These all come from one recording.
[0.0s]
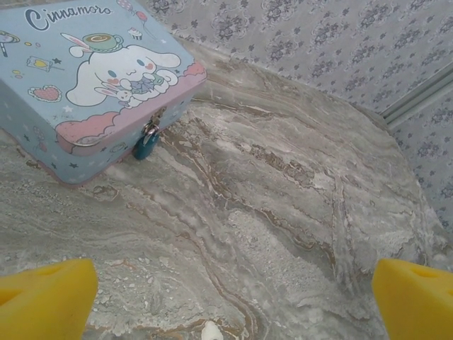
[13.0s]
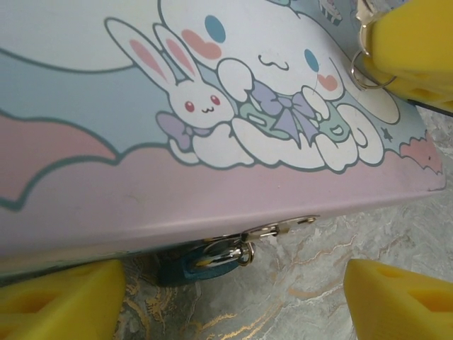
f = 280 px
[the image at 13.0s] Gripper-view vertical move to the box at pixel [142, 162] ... up
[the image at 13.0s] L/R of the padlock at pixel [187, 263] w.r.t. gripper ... left
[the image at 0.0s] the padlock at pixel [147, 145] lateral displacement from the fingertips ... 0.087 meters left
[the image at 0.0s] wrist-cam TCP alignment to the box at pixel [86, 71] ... 0.120 meters left; 0.048 meters up
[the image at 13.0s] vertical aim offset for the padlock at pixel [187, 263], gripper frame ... 0.003 meters up
